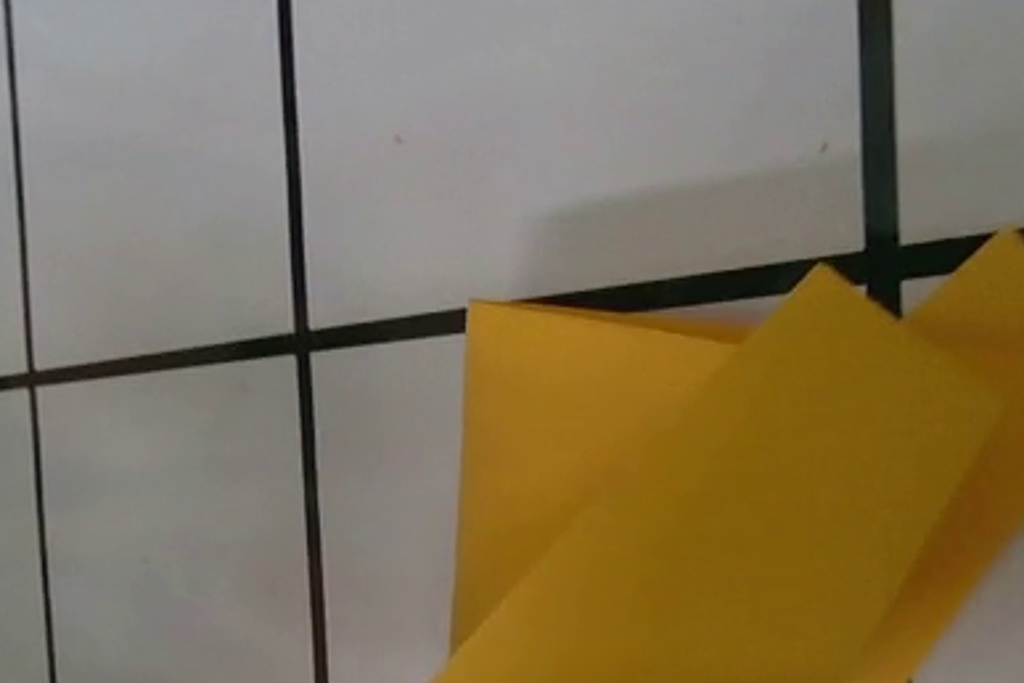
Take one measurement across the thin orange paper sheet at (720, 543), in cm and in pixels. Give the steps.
Actual size: about 7.1 cm
Edges: (467, 463), (949, 616)
Size in pixels = sqrt((949 - 467)^2 + (616 - 463)^2) = 506 px
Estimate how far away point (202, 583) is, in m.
0.215
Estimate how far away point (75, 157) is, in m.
0.236
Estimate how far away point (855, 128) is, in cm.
12.0
